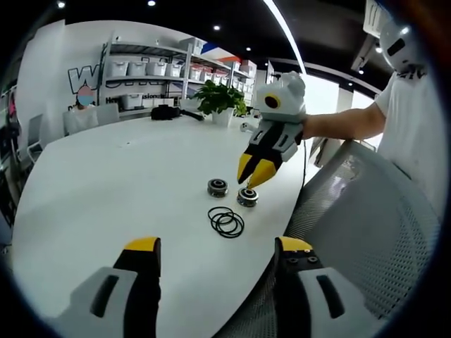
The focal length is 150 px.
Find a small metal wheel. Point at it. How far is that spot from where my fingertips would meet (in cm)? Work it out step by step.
Where the fingertips would meet: at (227, 241), depth ≈ 11.6 cm
Small metal wheel: at (216, 186), depth ≈ 29.9 cm
Forward = object depth − fingertip depth = 29.9 − 11.6 = 18.3 cm
Right of the fingertips ≈ -1.7 cm
Down from the fingertips ≈ -2.7 cm
Distance = √(forward² + right² + down²) = √(18.3² + (-1.7)² + (-2.7)²) = 18.6 cm
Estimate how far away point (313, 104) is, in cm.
424.4
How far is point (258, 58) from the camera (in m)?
4.008
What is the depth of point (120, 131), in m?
0.651
